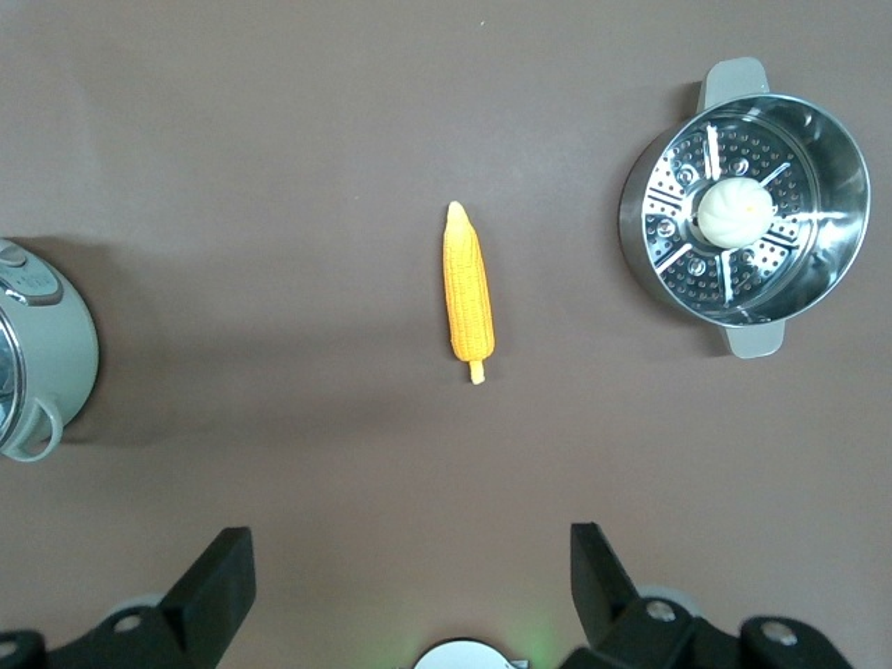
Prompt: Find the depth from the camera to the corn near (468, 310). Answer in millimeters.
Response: 601

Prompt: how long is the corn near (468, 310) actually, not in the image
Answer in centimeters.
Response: 20.8

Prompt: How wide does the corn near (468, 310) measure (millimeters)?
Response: 45

